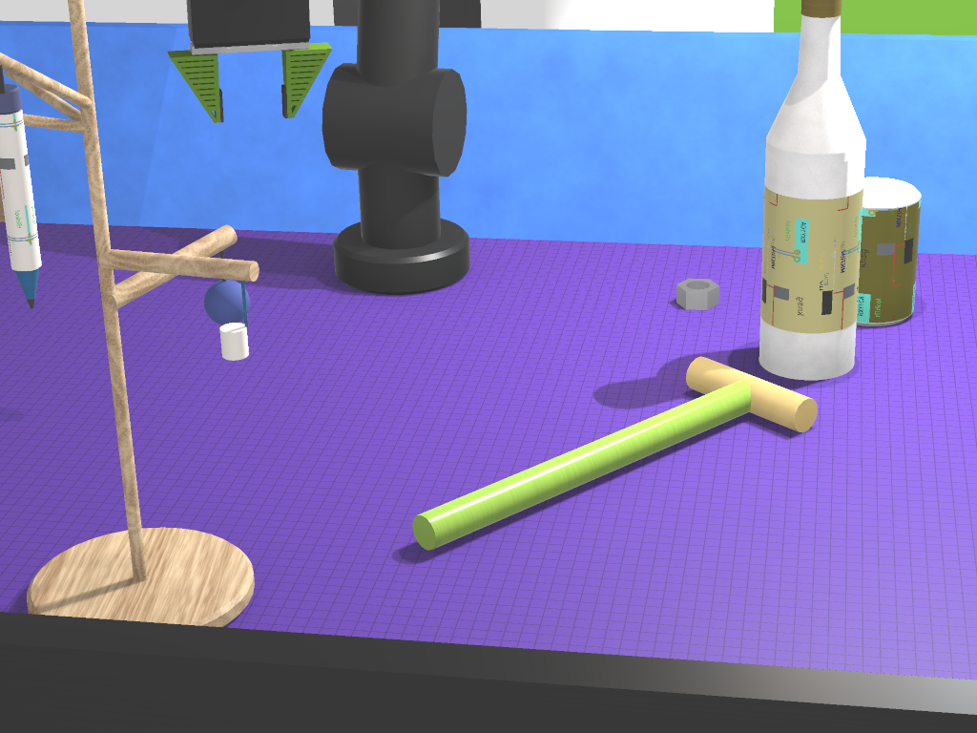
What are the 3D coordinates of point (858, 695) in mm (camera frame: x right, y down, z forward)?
(117, 104, 611)

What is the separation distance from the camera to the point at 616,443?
4.520ft

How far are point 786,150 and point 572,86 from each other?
0.560 meters

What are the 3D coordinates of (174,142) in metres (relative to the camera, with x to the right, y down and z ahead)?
(-0.340, -0.242, 2.092)

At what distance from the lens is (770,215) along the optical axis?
1497 millimetres

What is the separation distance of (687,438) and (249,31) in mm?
435

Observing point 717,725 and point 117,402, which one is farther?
point 117,402

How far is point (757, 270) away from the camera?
1.753 metres

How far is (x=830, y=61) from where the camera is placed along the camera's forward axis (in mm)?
1449

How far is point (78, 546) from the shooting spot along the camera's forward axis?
1278mm

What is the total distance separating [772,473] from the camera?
137.9 cm

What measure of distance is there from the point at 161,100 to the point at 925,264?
2.741 ft

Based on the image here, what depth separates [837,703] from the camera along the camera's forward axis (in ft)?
1.992

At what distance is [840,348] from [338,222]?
2.417ft

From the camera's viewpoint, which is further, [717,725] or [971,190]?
[971,190]

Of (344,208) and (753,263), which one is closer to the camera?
(753,263)

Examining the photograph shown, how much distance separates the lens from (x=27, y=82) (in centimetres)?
118.6
